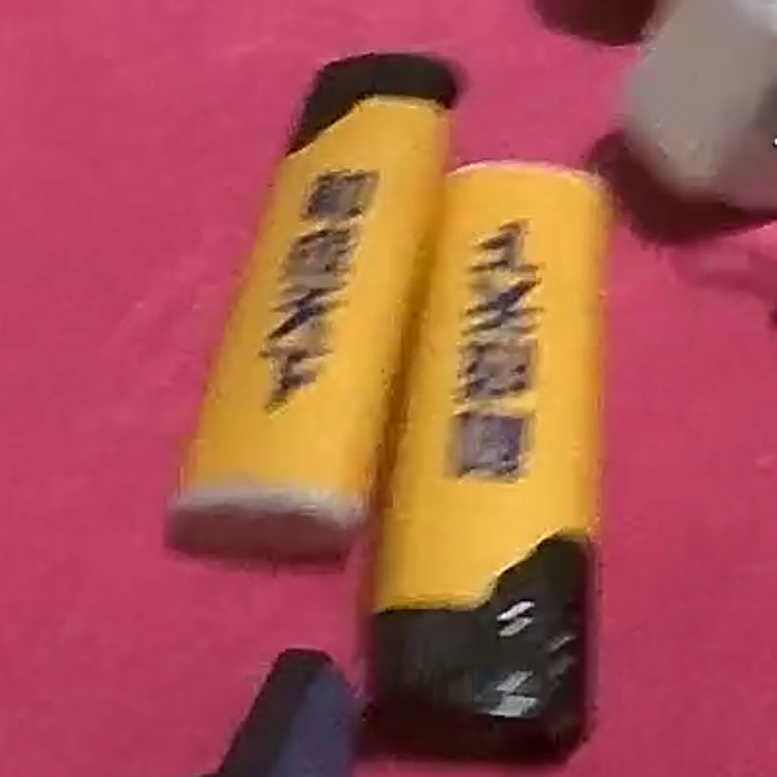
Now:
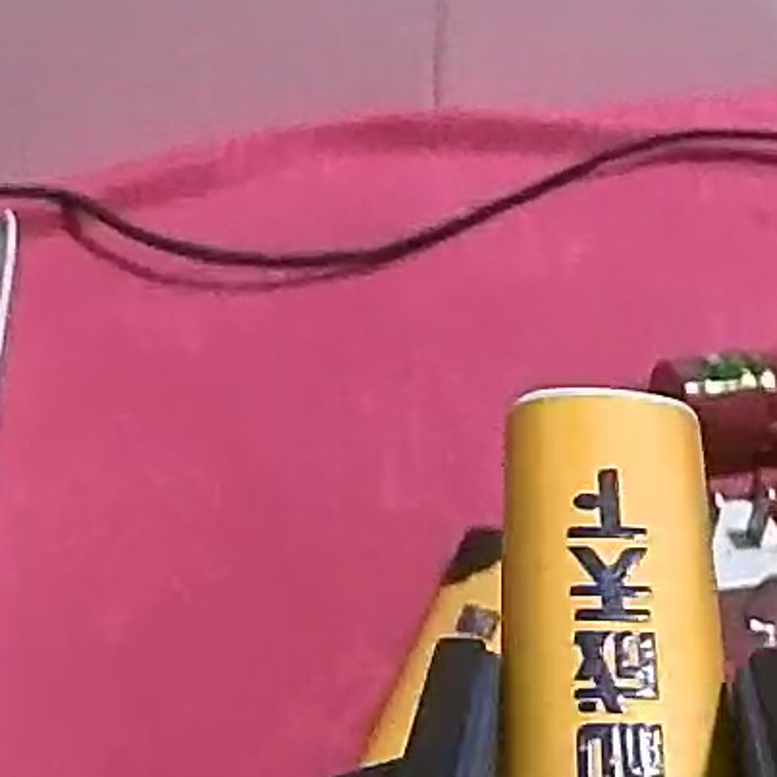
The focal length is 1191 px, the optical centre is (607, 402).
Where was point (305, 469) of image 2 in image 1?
[118, 31]
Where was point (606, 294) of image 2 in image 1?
out of view
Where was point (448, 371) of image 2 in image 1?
out of view
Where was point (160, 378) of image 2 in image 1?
out of view
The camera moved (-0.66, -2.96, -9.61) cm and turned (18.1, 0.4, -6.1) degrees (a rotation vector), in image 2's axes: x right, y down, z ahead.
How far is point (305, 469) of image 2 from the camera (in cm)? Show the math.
Same point in image 1: (118, 31)
Lens distortion: too large to triangulate
Depth ≈ 30.1 cm
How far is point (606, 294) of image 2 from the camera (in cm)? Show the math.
Same point in image 1: out of view, so can't triangulate
Depth ≈ 39.3 cm
